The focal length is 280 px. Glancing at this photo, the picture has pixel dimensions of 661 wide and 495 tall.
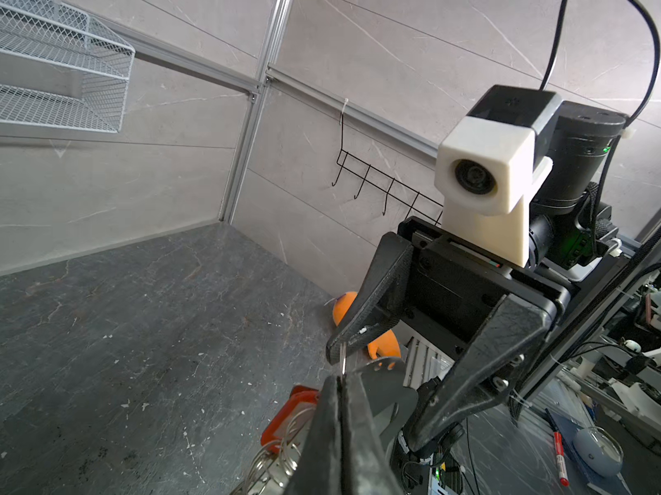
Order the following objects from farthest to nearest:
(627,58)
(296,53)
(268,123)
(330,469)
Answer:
(268,123) > (296,53) > (627,58) > (330,469)

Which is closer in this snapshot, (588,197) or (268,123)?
(588,197)

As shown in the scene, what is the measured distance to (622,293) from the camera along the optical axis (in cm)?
57.2

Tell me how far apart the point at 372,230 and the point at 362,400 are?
0.74 m

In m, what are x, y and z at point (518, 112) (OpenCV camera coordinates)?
(0.077, -0.051, 0.107)

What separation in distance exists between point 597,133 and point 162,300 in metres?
0.70

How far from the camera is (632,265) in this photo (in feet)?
1.82

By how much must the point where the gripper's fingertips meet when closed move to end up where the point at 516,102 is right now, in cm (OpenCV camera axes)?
(7.4, -10.3, 1.4)

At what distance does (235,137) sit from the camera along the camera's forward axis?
869 millimetres

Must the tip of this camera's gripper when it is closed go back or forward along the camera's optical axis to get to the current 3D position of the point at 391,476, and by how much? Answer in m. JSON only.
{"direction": "back", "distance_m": 0.033}

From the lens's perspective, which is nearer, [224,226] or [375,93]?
[375,93]

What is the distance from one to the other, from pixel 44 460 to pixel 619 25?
1112 mm

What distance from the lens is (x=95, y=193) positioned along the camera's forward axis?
60.5 centimetres

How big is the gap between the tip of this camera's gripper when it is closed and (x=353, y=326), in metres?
0.05

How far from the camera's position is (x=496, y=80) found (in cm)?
59.9

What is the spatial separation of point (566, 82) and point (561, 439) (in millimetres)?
808

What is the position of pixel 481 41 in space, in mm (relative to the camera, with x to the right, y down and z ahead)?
(344, -436, 592)

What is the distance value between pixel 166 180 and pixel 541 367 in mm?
1054

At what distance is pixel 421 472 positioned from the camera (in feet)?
1.61

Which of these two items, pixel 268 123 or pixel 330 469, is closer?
pixel 330 469

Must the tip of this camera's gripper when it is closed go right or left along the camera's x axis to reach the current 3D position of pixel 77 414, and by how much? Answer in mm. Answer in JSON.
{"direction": "left", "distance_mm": 342}

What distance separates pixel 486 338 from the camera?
128 mm

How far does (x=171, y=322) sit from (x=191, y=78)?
0.52 metres

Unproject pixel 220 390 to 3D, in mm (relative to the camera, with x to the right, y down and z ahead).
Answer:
(-188, 229, 496)

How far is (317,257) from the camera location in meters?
0.92

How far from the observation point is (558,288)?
0.460ft

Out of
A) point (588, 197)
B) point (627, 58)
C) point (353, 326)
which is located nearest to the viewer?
point (353, 326)
